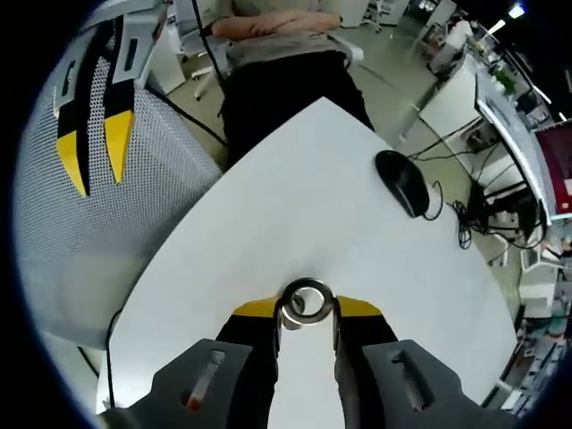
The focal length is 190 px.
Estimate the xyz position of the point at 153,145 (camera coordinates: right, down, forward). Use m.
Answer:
(-0.157, -0.076, 0.147)

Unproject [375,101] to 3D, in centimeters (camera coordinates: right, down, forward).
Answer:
(67.9, -101.9, 136.8)

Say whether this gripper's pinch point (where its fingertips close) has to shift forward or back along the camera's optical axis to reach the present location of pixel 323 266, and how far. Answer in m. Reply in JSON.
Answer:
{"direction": "forward", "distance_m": 0.093}

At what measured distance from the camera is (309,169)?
248 mm

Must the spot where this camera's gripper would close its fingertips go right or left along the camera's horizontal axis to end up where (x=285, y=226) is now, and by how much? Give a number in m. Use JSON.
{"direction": "left", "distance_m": 0.028}

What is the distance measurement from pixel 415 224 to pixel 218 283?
0.28m

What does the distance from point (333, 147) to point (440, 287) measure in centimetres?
28.6

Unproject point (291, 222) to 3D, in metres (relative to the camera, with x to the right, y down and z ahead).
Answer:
(-0.009, 0.008, 0.229)

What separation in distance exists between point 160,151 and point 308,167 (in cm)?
19.0

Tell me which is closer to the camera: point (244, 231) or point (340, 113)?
point (244, 231)

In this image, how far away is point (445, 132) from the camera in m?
1.29

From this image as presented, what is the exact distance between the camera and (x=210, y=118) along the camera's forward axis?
1130 millimetres

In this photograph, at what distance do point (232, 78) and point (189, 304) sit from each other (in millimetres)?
683

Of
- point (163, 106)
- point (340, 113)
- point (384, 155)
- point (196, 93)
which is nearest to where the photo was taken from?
point (163, 106)

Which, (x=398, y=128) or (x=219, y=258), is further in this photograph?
(x=398, y=128)

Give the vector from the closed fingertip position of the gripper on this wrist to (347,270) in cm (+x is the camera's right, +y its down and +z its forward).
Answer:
(4.8, 1.3, 9.6)

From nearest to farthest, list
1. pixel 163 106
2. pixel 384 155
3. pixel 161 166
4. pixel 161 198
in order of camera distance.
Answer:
1. pixel 163 106
2. pixel 161 166
3. pixel 161 198
4. pixel 384 155

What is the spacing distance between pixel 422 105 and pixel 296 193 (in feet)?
7.13

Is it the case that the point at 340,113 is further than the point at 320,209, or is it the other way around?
the point at 340,113

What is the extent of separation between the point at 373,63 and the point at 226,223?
245.8 centimetres

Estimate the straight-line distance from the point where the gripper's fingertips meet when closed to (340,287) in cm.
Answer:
10.3

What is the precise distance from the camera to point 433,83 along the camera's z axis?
1.72 meters

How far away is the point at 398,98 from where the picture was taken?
1.43 metres

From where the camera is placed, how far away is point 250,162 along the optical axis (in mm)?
241

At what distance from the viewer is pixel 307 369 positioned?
0.614 ft

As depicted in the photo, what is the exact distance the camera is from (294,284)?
0.13 metres

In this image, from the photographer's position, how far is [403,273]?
230mm
